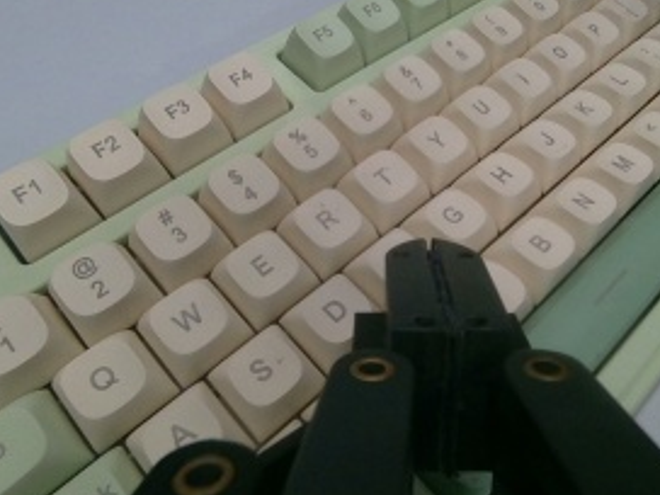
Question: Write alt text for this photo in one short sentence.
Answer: A black gripper hovers over a cream and green keyboard.

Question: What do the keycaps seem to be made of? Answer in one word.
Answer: Plastic

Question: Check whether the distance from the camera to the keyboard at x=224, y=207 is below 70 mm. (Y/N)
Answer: N

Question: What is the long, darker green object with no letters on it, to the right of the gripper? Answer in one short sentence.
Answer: It looks like the space bar.

